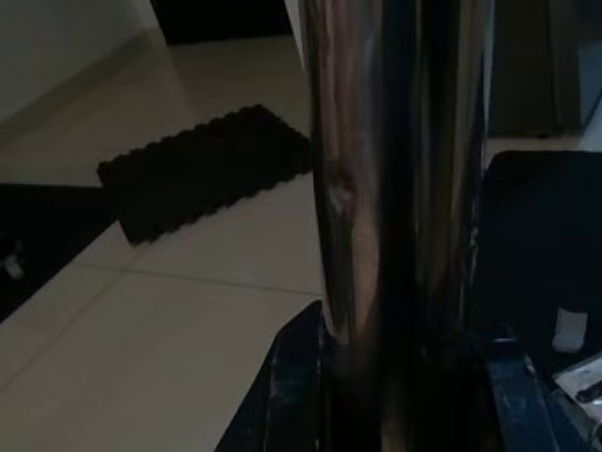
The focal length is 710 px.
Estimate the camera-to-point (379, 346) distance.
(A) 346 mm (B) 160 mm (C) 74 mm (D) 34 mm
(C) 74 mm
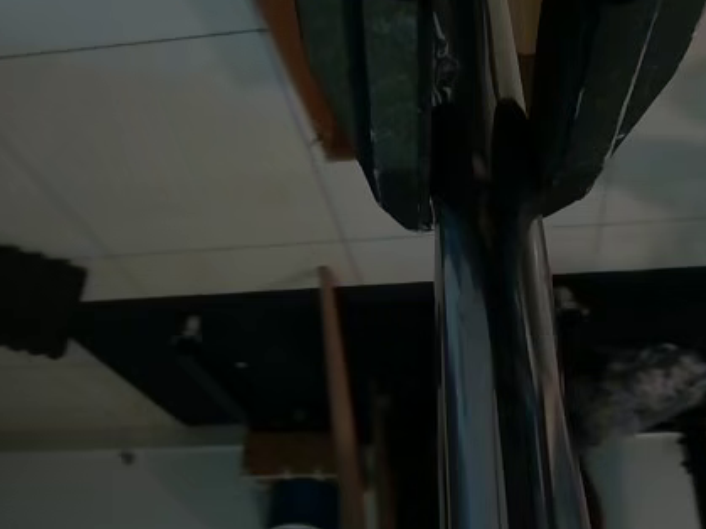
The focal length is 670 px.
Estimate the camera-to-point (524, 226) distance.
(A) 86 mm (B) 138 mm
(A) 86 mm
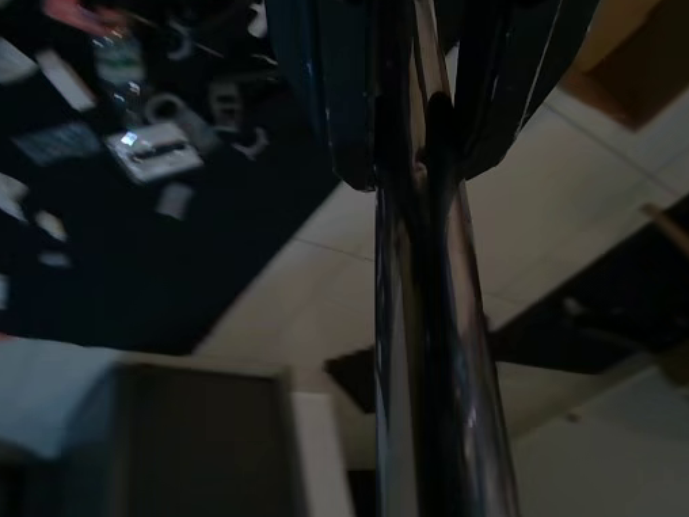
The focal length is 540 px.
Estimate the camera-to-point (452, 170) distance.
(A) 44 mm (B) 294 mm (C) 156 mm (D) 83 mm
(D) 83 mm
